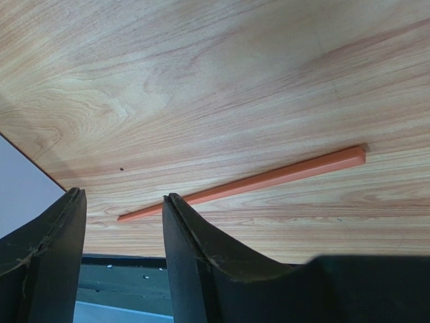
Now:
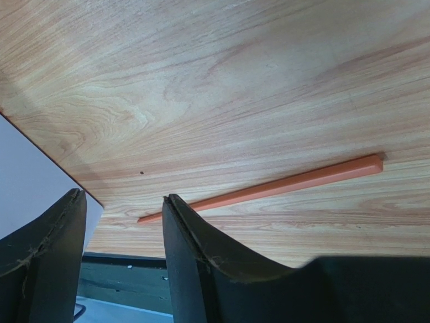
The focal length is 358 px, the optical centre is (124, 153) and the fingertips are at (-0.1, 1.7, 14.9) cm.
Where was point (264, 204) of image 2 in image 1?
[247, 198]
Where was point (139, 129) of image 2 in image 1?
[118, 124]
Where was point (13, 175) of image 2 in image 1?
out of view
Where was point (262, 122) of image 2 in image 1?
[245, 114]
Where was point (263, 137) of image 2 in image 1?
[247, 130]
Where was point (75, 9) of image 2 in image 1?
out of view
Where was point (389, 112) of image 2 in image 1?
[373, 102]
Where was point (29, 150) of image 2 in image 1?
[2, 148]
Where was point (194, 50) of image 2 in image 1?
[176, 38]
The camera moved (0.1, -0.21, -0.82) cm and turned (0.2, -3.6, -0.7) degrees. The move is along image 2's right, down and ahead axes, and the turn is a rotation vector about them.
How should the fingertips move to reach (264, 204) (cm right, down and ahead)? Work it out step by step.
Same point in image 1: (247, 198)
Lens distortion: small
With the camera's turn undone = (247, 198) rotated by (-0.2, 3.6, 0.7) degrees = (272, 202)
Disparity in x = 272 − 264 = 8 px, too small to triangulate
Estimated depth ≈ 22.2 cm
Right of the camera = (x − centre x) × depth ÷ focal length = (264 − 124) × 22.2 ÷ 358 = 8.7 cm
Down from the camera = (y − centre y) × depth ÷ focal length = (204 − 153) × 22.2 ÷ 358 = 3.2 cm
Offset = (right, down, depth) − fingertips = (8.7, 3.2, 22.2) − (-0.1, 1.7, 14.9) = (8.8, 1.5, 7.3) cm
Between the fingers? no
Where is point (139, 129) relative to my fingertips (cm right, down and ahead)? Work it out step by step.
Same point in image 1: (118, 124)
Lens distortion: small
With the camera's turn undone = (118, 124) rotated by (-0.2, 3.6, 0.7) degrees = (141, 125)
Disparity in y = 125 − 129 = -4 px, too small to triangulate
Estimated depth ≈ 21.7 cm
Right of the camera = (x − centre x) × depth ÷ focal length = (139 − 124) × 21.7 ÷ 358 = 0.9 cm
Down from the camera = (y − centre y) × depth ÷ focal length = (129 − 153) × 21.7 ÷ 358 = -1.5 cm
Offset = (right, down, depth) − fingertips = (0.9, -1.5, 21.7) − (-0.1, 1.7, 14.9) = (1.0, -3.2, 6.8) cm
Between the fingers? no
